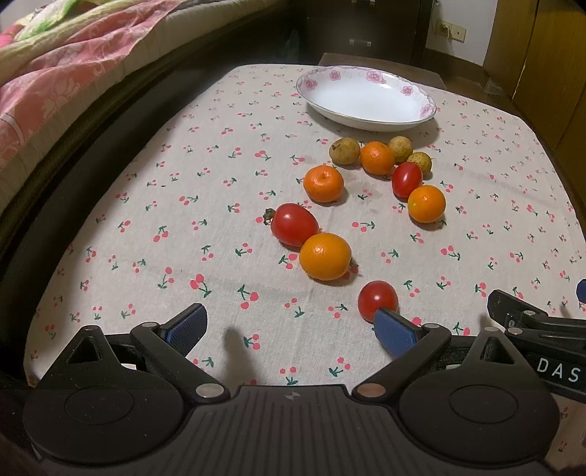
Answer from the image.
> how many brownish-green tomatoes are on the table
Three.
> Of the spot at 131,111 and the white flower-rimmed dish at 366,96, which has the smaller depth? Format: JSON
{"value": "spot at 131,111"}
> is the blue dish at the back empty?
Yes, but it's white, not blue.
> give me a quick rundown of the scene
Small round tomatoes in mixed colors are scattered on a table covered with a cherry-print cloth, with an empty dish behind them. The black gripper fingers show at the bottom of the frame. Some patterned fabric is visible at the top left.
